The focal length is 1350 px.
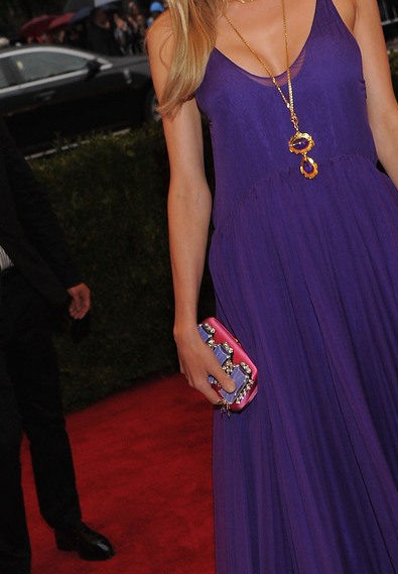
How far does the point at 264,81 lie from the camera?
307 cm

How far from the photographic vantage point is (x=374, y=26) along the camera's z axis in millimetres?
3182

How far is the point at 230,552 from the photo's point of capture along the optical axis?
9.98 ft

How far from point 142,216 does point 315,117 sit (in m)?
5.04

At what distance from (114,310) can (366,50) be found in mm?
4994

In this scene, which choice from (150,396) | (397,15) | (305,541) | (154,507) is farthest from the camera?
(397,15)

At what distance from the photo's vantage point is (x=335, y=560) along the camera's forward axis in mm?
2982

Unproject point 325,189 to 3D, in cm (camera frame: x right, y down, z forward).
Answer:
(29, -22, 314)

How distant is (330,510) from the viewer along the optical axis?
10.2 ft

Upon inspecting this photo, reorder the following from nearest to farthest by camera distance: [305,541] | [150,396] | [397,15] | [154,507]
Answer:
[305,541], [154,507], [150,396], [397,15]

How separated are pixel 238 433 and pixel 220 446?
6 centimetres

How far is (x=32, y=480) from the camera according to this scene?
258 inches

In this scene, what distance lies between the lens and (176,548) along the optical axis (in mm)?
5197

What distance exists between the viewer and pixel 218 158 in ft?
10.5

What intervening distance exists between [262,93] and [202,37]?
0.18m

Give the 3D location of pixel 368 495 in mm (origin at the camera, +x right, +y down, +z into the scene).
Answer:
(399, 490, 3133)

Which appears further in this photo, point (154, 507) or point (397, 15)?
point (397, 15)

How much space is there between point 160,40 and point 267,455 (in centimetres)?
97

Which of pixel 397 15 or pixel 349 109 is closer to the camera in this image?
pixel 349 109

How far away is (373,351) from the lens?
10.4ft

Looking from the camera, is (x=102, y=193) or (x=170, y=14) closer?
(x=170, y=14)

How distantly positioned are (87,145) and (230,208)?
505cm

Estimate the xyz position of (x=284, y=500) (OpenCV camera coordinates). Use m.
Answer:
(0.19, 0.48, 3.00)
